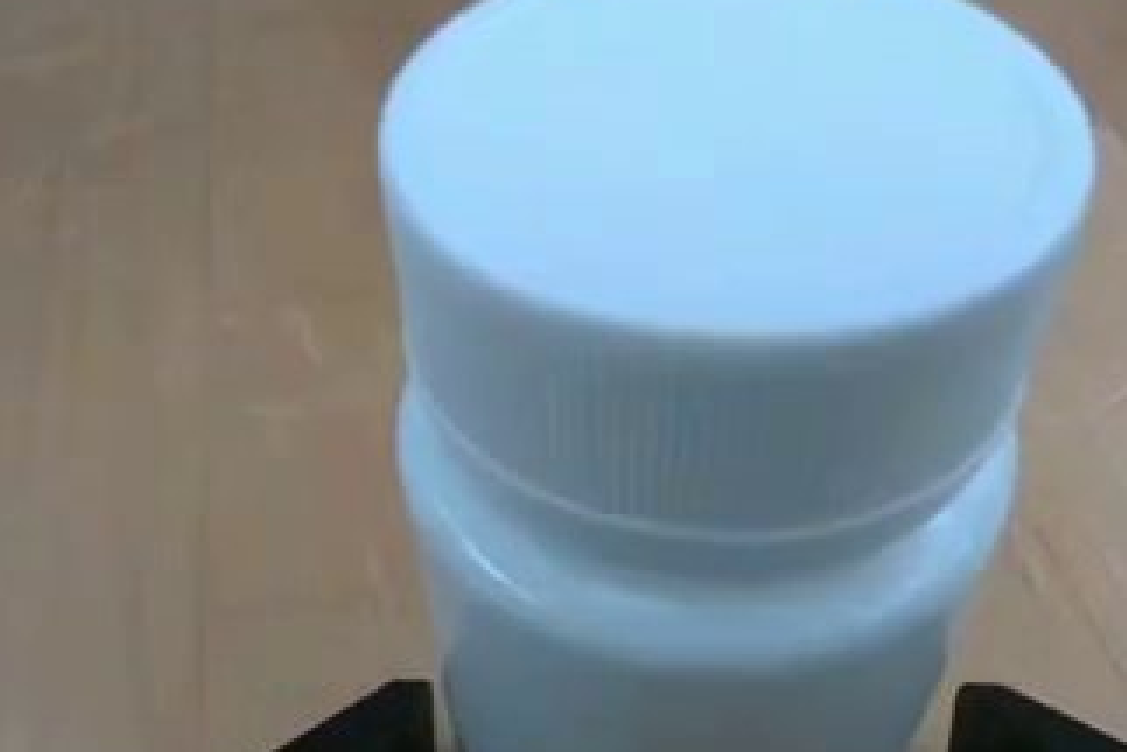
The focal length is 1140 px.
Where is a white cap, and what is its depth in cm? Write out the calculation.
Position in the image: (736, 155)
Edges: (393, 243), (1072, 243)
Size in the image = 1072 - 393 = 679 px
Physical size ≈ 3.2 cm
Distance from the camera = focal length · physical size / size in the image = 1140 · 3.2 / 679 = 5.4 cm
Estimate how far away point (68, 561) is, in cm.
12.8
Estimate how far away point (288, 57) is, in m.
0.198
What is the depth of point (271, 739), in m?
0.114
